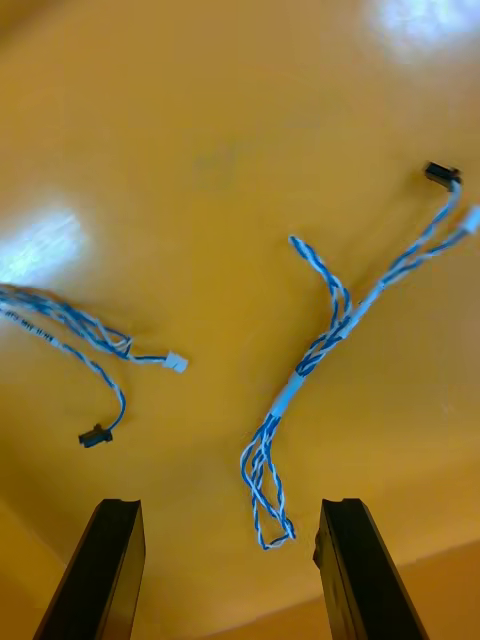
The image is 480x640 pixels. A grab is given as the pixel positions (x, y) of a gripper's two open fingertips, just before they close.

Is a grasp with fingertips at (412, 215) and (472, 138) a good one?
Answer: Yes

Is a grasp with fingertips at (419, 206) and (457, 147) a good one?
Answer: Yes

